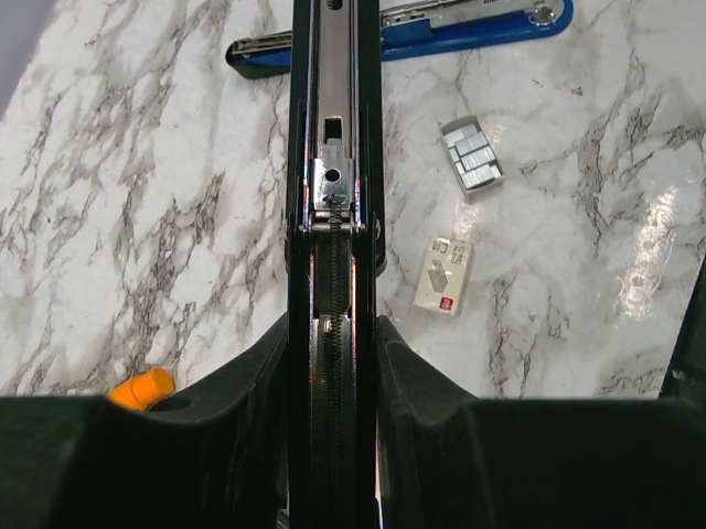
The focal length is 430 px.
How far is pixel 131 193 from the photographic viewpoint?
16.73 inches

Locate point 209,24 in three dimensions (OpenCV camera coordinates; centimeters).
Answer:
(-15.0, -25.1, 43.8)

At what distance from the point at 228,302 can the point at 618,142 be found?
0.326 m

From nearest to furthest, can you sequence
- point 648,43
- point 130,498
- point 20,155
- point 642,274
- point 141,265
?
1. point 130,498
2. point 642,274
3. point 648,43
4. point 141,265
5. point 20,155

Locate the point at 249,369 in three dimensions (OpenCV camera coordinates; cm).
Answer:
(-2.3, 2.2, 9.3)

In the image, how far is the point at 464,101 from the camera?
1.129ft

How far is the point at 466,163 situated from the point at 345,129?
0.216 meters

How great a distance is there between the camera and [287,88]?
395 mm

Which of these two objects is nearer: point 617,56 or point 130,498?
point 130,498

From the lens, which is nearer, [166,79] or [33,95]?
[166,79]

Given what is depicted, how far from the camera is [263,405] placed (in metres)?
0.079

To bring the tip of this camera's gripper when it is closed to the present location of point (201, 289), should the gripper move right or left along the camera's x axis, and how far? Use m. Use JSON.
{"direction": "left", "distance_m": 0.130}

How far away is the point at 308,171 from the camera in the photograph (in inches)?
4.88

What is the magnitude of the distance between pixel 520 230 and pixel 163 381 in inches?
12.19

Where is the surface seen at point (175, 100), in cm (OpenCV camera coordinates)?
(-18.1, -17.0, 43.1)

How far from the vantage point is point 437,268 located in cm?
31.0

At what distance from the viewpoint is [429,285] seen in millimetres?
309

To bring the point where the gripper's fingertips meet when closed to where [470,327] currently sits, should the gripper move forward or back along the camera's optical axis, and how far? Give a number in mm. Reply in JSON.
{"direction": "forward", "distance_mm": 162}

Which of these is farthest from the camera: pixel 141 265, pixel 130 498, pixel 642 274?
pixel 141 265

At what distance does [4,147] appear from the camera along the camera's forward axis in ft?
1.616

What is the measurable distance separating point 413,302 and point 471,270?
0.161 feet

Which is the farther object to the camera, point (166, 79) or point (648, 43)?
point (166, 79)

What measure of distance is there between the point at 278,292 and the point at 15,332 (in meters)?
0.296

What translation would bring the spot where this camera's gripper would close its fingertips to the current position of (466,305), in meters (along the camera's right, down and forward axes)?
(0.087, 0.008, 0.166)

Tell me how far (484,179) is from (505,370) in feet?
0.453

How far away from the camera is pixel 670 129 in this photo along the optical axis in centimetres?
29.7

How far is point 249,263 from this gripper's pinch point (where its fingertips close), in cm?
24.0
